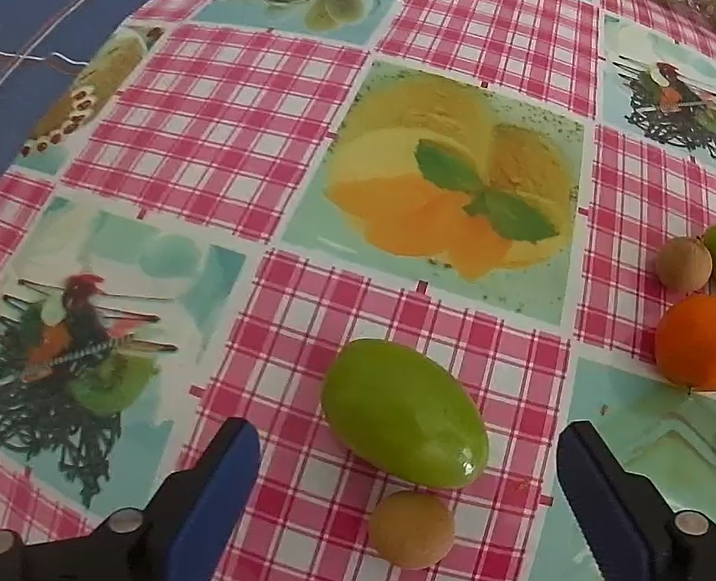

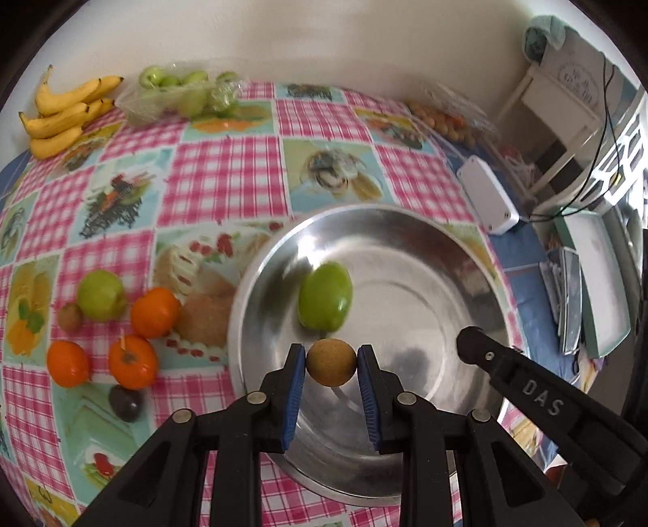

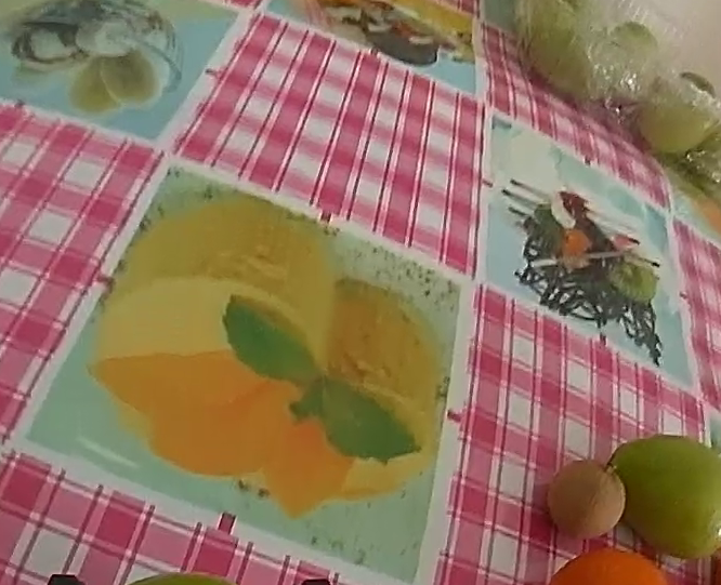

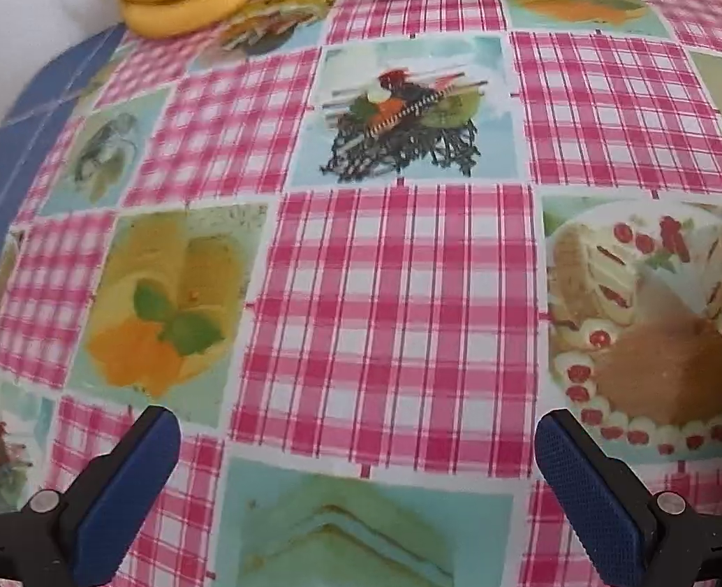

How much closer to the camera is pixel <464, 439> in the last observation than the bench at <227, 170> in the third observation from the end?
7.1 cm
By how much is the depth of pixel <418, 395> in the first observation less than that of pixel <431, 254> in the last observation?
4.8 cm
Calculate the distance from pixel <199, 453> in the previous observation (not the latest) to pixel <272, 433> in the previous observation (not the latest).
2.2 cm
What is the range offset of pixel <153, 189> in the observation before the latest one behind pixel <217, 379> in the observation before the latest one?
3.4 cm
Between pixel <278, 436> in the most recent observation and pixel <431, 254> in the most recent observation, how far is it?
9.8 cm
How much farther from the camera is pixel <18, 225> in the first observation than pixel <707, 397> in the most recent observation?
6.7 cm
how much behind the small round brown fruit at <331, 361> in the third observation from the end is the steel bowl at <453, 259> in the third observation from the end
10.4 cm
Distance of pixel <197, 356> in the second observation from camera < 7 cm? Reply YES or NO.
NO
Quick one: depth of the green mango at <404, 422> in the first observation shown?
12.9 cm
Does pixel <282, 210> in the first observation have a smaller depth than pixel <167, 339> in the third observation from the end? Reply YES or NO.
NO
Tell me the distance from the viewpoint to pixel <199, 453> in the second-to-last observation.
17.0 cm
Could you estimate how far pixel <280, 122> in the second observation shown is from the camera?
26.4 cm
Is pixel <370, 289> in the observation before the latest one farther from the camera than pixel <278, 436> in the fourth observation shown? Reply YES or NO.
YES
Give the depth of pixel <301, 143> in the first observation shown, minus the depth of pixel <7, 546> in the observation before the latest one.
7.3 cm
